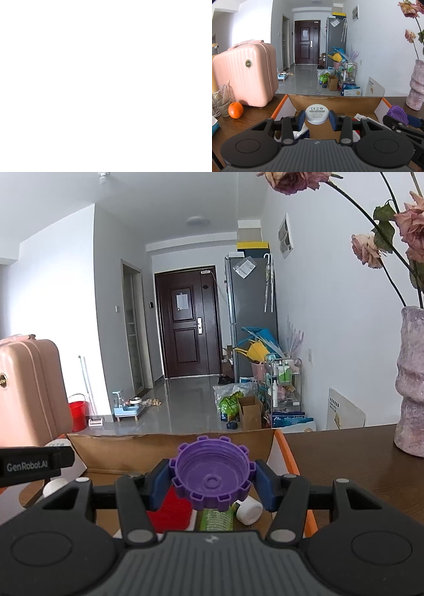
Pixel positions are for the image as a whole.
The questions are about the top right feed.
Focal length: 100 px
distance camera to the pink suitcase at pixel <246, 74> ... 261 mm
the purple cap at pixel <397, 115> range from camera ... 141 mm
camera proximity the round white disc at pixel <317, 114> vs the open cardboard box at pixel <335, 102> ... the round white disc
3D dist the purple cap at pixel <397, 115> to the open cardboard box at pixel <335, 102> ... 192 mm
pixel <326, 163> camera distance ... 41 mm
